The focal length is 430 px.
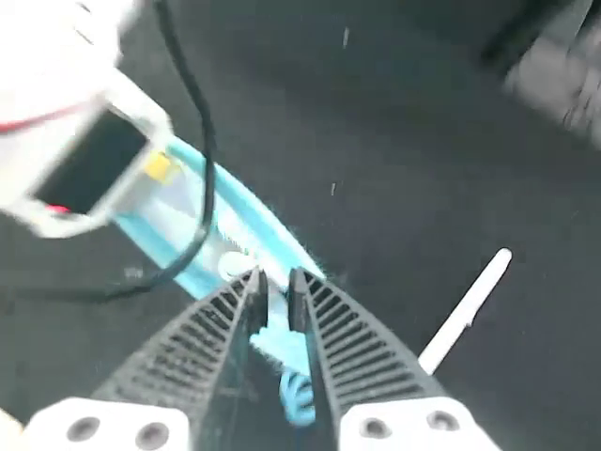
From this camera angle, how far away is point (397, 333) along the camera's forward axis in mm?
334

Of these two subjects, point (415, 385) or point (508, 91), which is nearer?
point (415, 385)

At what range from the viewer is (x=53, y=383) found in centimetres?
31.2

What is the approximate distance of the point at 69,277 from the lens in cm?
34.2

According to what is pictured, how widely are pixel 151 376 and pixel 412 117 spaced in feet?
1.226

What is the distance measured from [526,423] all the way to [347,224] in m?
0.199

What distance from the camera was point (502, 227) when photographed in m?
0.370

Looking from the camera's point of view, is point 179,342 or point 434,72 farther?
point 434,72

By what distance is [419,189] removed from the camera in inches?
15.00

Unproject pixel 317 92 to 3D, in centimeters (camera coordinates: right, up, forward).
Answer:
(2.2, 12.6, 41.7)

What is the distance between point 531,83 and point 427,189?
17.1 cm

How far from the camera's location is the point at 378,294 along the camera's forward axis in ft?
1.131

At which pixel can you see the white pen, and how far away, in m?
(465, 311), 0.342 m

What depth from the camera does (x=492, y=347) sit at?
33.3 cm

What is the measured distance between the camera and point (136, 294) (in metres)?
0.339

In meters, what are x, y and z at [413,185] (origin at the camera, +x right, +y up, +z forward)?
(0.106, 0.032, 0.382)

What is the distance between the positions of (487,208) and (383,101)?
140mm
